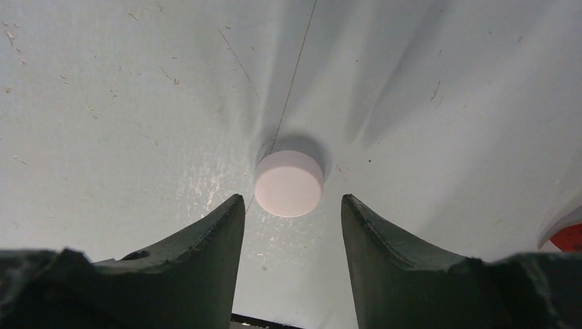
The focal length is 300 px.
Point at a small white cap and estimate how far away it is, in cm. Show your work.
Location: (289, 174)
Edge pixels: (254, 184), (322, 184)
Size in the image = 322 - 254 = 68 px
Actual size ≈ 3.6 cm
Distance from the camera = focal length * actual size / size in the image = 300 * 3.6 / 68 = 15.9 cm
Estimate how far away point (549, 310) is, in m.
0.03
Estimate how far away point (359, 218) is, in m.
0.11
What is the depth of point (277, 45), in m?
0.13
